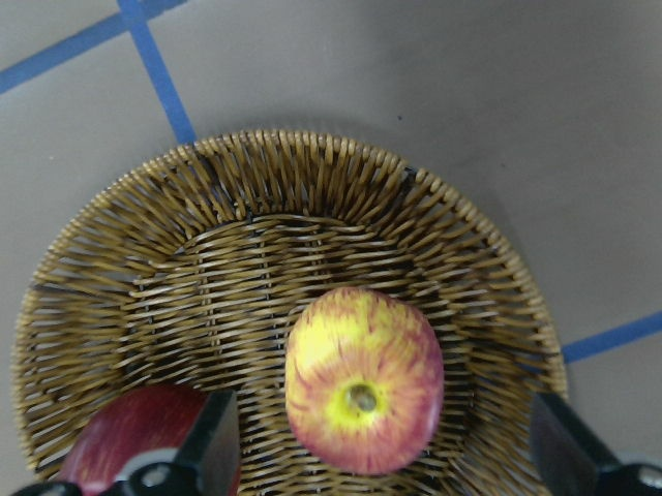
From this photo, how wide is the apple at x=364, y=366? [metres]
0.068
